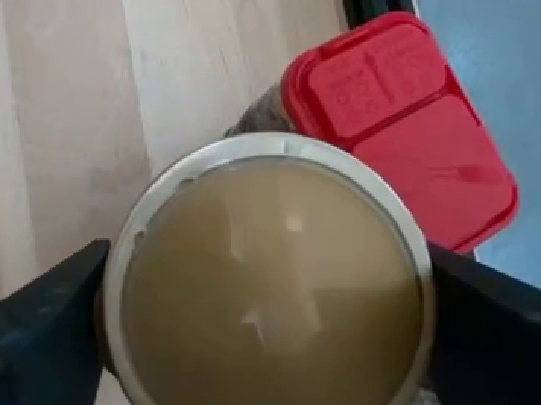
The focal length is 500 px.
Query: With the gripper held still, would the pink-red packet located at (404, 123) need to move right to line up with it? Yes or no?
Result: No.
Query: Horizontally in the photo, is the path from the pink-red packet located at (404, 123) to the tan-topped round jar located at (269, 288) to the right or to the left?
Result: left
Query: Is the tan-topped round jar located at (269, 288) found to the left or right of the lid located at (117, 308) in this wrist-cam image?
Result: right
Query: To get the pink-red packet located at (404, 123) to the tan-topped round jar located at (269, 288), which way does it have to go in the frame: down or up?
Result: down
